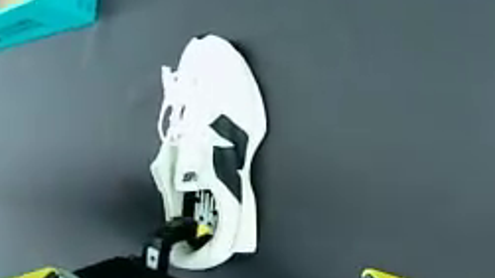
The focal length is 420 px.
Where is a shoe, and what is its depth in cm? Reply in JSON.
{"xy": [213, 125], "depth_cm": 49.0}
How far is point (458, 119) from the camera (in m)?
0.414
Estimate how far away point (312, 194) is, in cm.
49.0
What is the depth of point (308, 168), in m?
0.495
